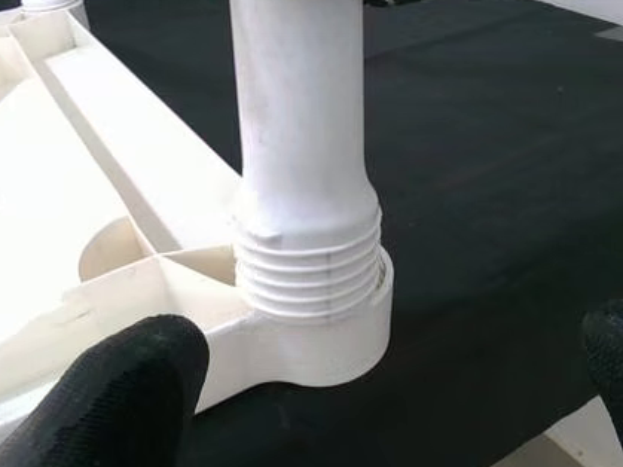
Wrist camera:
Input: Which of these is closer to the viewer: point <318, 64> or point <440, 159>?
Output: point <318, 64>
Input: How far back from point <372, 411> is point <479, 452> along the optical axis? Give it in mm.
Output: 55 mm
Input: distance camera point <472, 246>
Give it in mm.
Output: 327 mm
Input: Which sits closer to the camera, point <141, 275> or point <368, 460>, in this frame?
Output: point <141, 275>
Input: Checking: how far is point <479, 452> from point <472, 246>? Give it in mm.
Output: 111 mm
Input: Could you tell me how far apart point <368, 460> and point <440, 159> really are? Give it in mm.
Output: 215 mm
